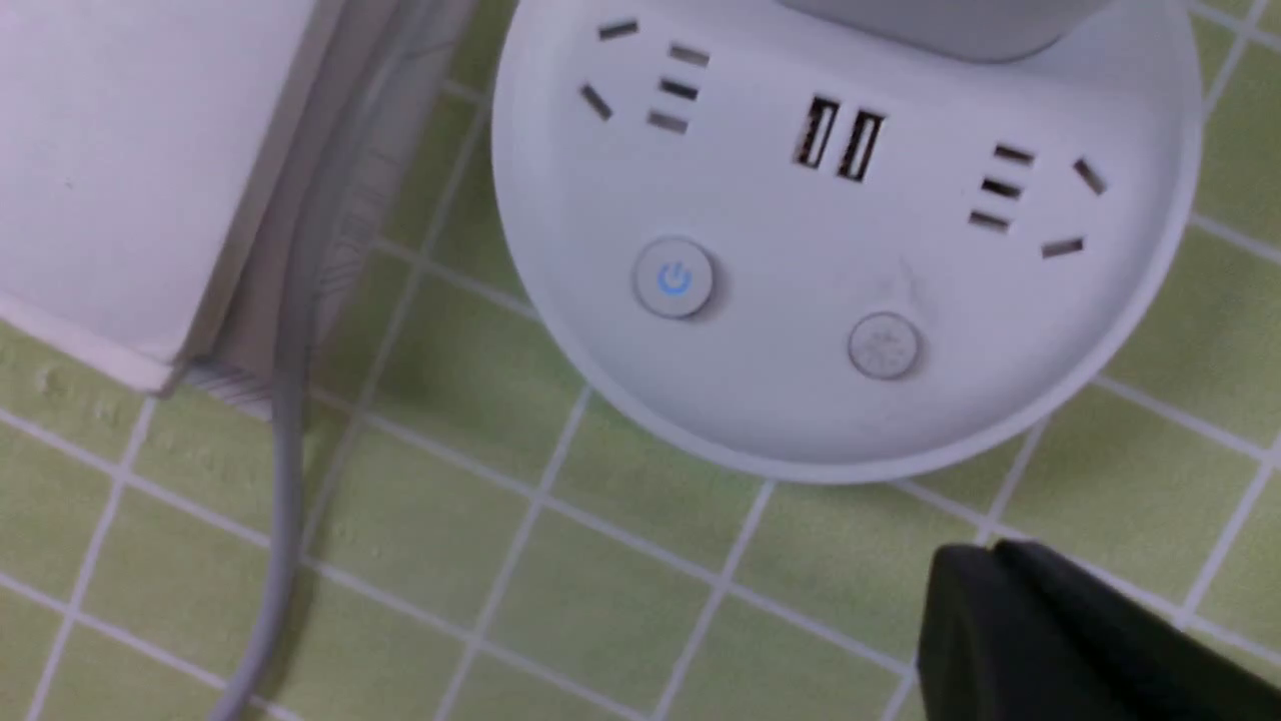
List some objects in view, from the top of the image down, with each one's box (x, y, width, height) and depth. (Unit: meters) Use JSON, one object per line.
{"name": "white round power strip", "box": [493, 0, 708, 483], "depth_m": 0.173}
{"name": "gray cable", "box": [208, 0, 233, 721], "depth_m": 0.203}
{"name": "white box", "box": [0, 0, 343, 390], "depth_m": 0.173}

